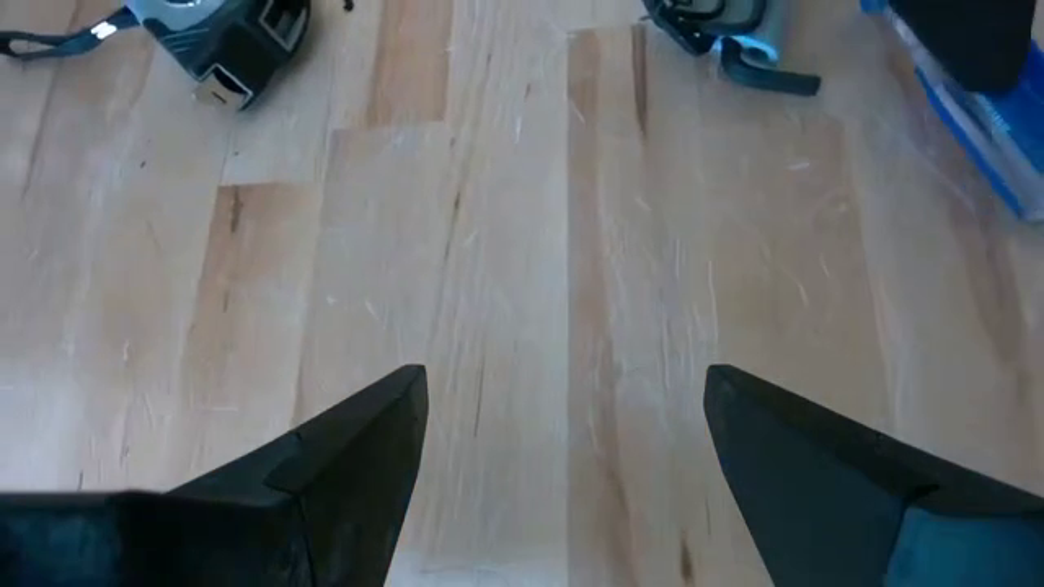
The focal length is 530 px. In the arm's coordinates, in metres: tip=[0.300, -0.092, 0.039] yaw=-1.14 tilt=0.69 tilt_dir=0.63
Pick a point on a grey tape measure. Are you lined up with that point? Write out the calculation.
Grey tape measure: pixel (234, 39)
Where the gripper would land if lowered straight down: (586, 414)
Gap right in the image ≈ -0.113 m
Gap up in the image ≈ 0.123 m
Image right, in the arm's axes = (cos(yaw), sin(yaw)) = (cos(-1.14), sin(-1.14)) = (0.418, -0.909)
Image up, in the arm's axes = (-sin(yaw), cos(yaw)) = (0.909, 0.418)
Move = gap right × image right + gap up × image up = -0.113 × (0.418, -0.909) + 0.123 × (0.909, 0.418) = (0.065, 0.154) m
Target = tip + move = (0.300, -0.092) + (0.065, 0.154) = (0.365, 0.062) m
Distance to move = √(0.065² + 0.154²) = 0.167 m
Lined up (within 0.02 m)? 0.167 ≥ 0.02, so no
